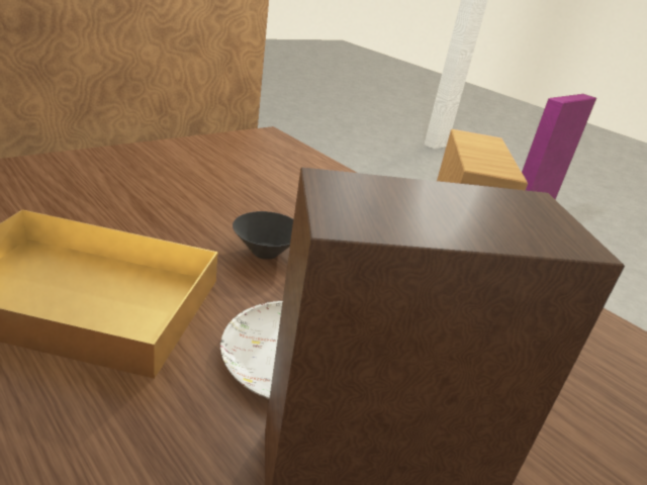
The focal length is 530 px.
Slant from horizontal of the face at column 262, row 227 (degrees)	52°
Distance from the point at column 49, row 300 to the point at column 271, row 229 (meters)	0.295m
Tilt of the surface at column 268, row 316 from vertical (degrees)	69°
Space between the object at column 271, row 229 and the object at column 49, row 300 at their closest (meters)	0.051m
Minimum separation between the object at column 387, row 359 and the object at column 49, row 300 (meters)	0.119m
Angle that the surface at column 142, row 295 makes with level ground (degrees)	0°
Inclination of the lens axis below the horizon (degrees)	30°
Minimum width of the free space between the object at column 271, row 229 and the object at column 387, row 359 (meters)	0.254m
